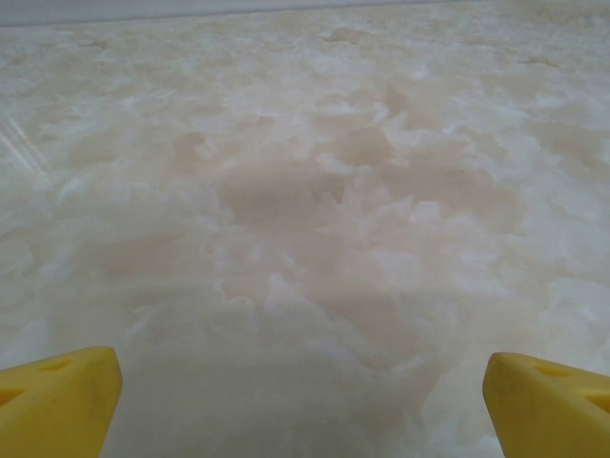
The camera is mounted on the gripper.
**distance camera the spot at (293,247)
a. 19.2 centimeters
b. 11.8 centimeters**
a

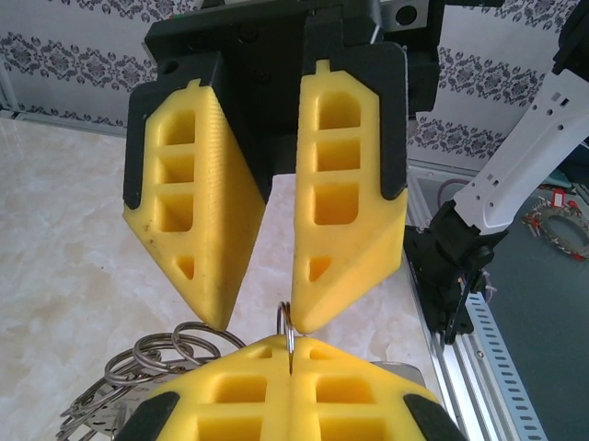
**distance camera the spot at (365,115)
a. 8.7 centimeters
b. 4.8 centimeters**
a

